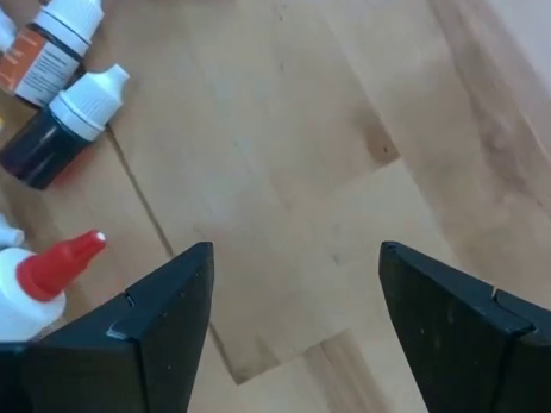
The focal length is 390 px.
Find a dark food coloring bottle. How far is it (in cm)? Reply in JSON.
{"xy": [64, 127], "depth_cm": 12.3}
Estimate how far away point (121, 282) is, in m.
0.14
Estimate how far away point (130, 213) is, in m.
0.14
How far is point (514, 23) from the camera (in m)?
0.14
